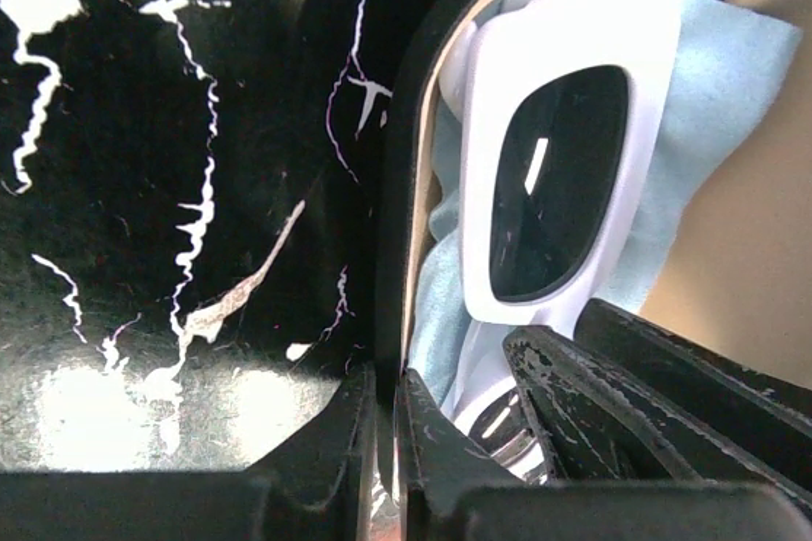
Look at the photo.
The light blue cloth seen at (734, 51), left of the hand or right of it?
Right, I think.

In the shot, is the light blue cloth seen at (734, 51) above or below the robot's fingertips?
In the shot, the light blue cloth seen at (734, 51) is above the robot's fingertips.

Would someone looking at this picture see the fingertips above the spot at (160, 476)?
Yes.

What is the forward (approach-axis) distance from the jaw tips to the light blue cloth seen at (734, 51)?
1.8 cm forward.

